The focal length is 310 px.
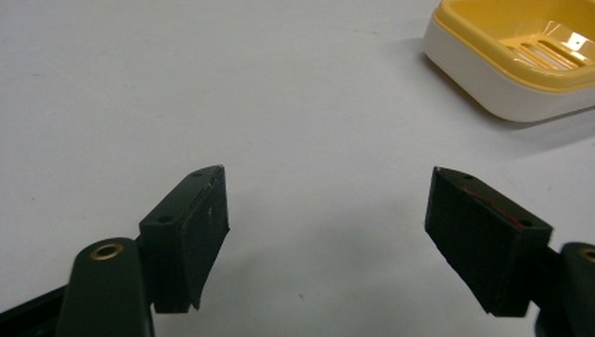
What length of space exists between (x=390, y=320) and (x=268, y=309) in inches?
2.34

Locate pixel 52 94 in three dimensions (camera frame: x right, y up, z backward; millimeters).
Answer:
(-156, 47, -193)

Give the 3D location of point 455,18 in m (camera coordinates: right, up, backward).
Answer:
(0.134, 0.127, -0.256)

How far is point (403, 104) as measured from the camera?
25.6 cm

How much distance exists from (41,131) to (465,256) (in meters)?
0.213

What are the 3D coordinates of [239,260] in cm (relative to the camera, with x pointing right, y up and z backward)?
(-3.0, -4.7, -15.6)

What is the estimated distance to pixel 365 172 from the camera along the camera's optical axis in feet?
0.669

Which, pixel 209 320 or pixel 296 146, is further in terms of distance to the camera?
pixel 296 146

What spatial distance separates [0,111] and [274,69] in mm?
186

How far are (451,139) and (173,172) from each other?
20.1 cm

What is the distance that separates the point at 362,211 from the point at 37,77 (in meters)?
0.229

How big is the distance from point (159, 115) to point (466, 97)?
259 mm

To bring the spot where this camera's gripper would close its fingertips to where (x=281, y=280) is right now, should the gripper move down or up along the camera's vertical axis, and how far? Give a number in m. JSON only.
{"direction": "down", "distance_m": 0.049}

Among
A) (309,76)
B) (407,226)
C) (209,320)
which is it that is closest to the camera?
(209,320)

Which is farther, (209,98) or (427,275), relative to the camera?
(209,98)

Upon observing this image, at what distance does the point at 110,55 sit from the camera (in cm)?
24.8

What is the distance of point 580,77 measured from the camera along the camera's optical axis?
0.715 ft

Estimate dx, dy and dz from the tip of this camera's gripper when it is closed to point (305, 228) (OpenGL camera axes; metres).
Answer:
(-0.005, -0.026, -0.059)

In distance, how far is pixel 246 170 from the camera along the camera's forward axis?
0.634 ft

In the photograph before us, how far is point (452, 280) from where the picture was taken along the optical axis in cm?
16.4

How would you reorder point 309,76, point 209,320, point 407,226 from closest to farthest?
point 209,320 → point 407,226 → point 309,76

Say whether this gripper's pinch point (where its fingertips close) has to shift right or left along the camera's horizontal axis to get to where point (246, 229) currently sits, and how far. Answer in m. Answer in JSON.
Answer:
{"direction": "left", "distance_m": 0.038}

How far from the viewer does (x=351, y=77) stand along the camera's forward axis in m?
0.274

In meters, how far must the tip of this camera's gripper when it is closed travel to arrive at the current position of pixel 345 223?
0.071

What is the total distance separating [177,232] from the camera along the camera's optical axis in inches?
2.66

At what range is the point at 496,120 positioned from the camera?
256 mm
